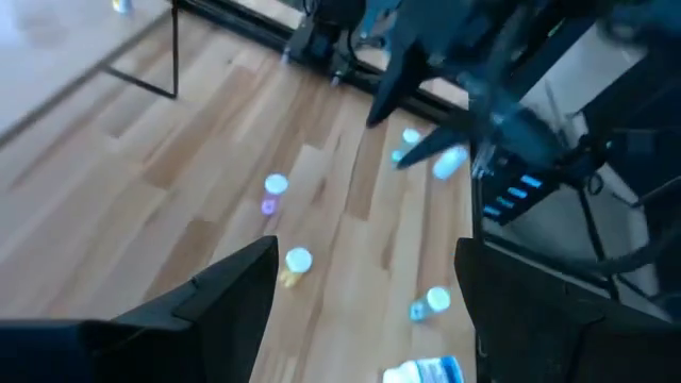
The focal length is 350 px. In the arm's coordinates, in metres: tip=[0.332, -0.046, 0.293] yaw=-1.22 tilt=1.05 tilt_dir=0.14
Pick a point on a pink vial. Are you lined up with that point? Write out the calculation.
Pink vial: at (275, 181)
Going straight down, the gripper lands: below the image
Offset right in the image ≈ -0.014 m
Offset up in the image ≈ 0.221 m
Image right, in the arm's axes = (cos(yaw), sin(yaw)) = (cos(-1.22), sin(-1.22)) = (0.344, -0.939)
Image up, in the arm's axes = (-sin(yaw), cos(yaw)) = (0.939, 0.344)
Move = offset right × image right + offset up × image up = -0.014 × (0.344, -0.939) + 0.221 × (0.939, 0.344) = (0.203, 0.089) m
Goal = tip + move = (0.332, -0.046) + (0.203, 0.089) = (0.535, 0.043) m
Distance to move = √(0.203² + 0.089²) = 0.222 m
Lined up (within 0.02 m)? 0.222 ≥ 0.02, so no
